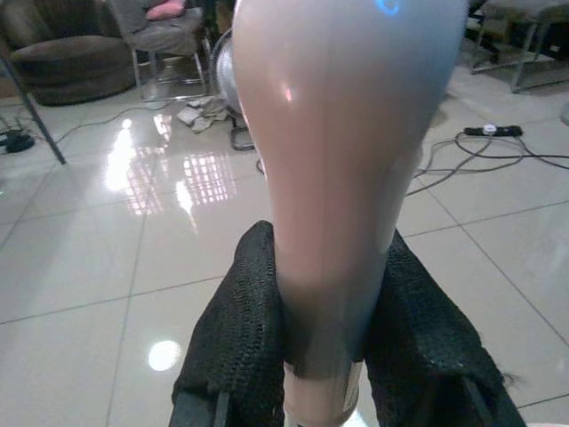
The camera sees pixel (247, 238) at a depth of 9.2 cm.
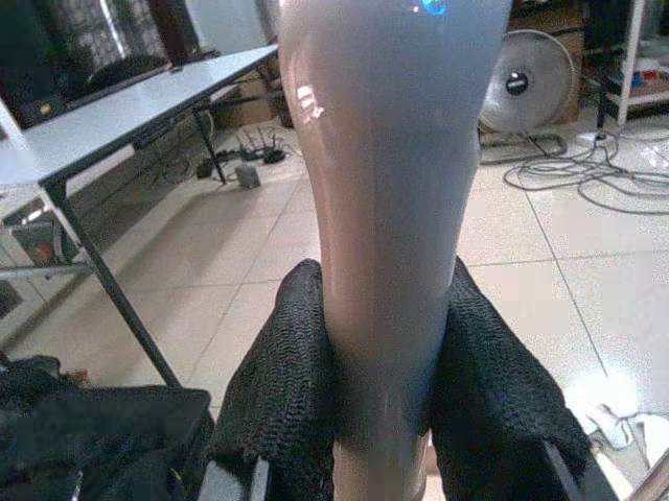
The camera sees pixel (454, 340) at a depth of 6.7 cm.
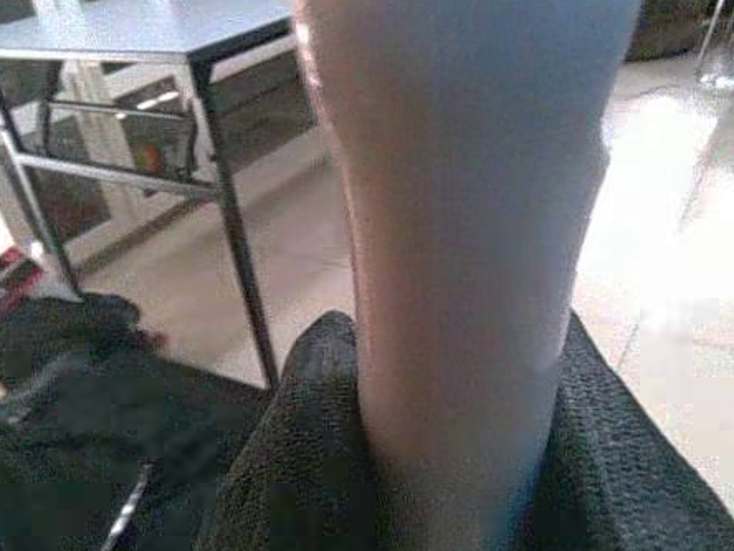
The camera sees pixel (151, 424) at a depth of 85.4 cm.
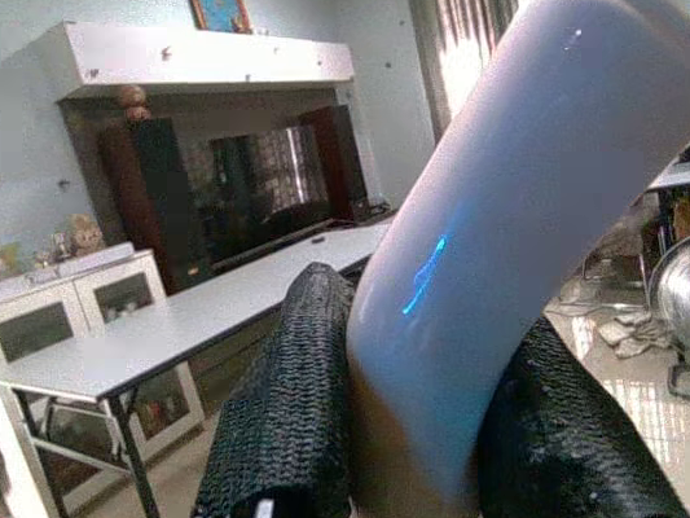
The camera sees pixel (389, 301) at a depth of 6.7 cm.
